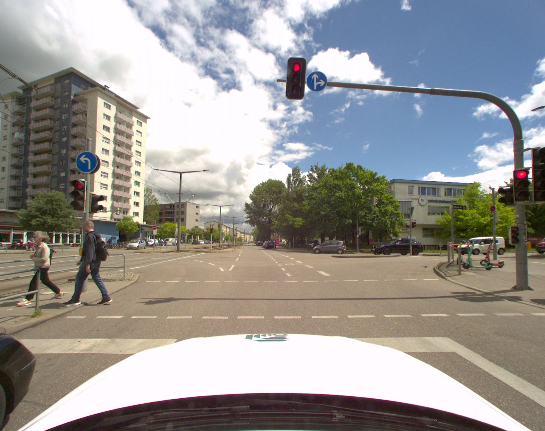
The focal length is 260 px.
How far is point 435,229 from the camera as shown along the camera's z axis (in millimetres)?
42664

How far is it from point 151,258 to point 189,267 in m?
8.68

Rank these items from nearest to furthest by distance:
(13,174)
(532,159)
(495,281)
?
(532,159) → (495,281) → (13,174)

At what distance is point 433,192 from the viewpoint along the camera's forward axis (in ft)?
137

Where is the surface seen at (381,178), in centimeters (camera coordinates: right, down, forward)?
(1380, -453, 3408)

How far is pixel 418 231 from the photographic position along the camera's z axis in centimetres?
4183

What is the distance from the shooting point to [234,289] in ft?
24.6

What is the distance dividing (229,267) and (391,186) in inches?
1396

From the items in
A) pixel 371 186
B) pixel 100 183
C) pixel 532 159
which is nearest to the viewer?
pixel 532 159

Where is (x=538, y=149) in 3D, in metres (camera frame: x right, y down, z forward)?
(6.79, -1.63, 7.04)

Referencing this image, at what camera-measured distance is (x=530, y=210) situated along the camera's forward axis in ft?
139

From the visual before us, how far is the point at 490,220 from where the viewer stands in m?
34.9

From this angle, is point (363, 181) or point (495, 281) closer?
point (495, 281)

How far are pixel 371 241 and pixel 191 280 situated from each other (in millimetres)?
39732

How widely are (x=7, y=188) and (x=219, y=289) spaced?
8942 cm

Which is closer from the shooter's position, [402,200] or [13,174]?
[402,200]

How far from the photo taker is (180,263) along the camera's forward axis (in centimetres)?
1568

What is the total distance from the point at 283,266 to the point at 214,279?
5195 millimetres

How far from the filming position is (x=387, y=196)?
3706 cm

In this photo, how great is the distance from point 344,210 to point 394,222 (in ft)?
21.2

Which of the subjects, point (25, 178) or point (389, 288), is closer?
point (389, 288)

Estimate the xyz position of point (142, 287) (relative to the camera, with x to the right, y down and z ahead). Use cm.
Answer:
(-409, 224, 791)

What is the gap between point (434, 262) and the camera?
1498 cm
